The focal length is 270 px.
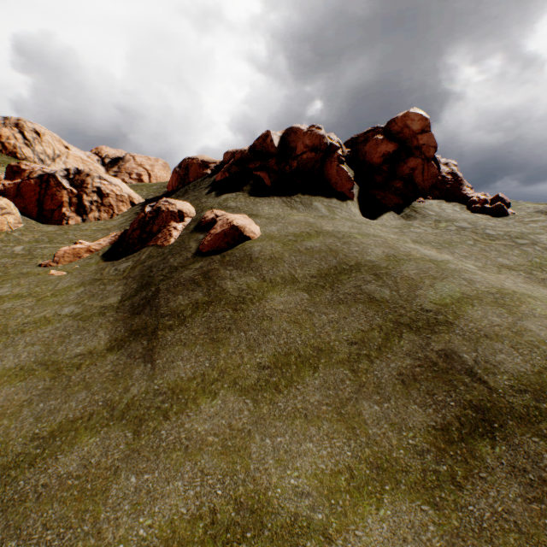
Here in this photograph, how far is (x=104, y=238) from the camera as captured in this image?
71.5 feet

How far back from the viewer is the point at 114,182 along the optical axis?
29.6 metres

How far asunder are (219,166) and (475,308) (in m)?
26.1

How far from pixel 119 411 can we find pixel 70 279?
451 inches

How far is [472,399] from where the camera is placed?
7.02 metres

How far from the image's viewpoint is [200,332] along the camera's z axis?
30.9 feet

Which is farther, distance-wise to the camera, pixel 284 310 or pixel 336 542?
pixel 284 310

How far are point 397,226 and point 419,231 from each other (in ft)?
4.68

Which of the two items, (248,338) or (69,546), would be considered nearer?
(69,546)

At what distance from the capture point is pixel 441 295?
1019cm

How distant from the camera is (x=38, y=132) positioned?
49.4m

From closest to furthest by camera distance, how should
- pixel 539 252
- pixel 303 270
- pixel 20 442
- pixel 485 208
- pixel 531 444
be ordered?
pixel 531 444
pixel 20 442
pixel 303 270
pixel 539 252
pixel 485 208

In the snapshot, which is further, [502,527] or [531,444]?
[531,444]

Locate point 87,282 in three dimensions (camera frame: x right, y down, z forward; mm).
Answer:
(-10073, 486, 14820)

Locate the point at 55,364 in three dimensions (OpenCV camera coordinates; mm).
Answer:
(-7523, 3136, 9422)

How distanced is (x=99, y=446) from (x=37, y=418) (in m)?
2.54

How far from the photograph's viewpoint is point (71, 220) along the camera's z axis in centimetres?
2623

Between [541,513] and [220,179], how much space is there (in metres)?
23.5

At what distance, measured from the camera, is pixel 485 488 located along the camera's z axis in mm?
5684

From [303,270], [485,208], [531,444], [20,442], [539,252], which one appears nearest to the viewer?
[531,444]

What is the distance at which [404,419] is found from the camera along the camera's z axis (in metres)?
7.02

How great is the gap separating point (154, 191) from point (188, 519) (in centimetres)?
4005

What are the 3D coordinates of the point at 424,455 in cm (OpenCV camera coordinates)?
(348, 420, 630)
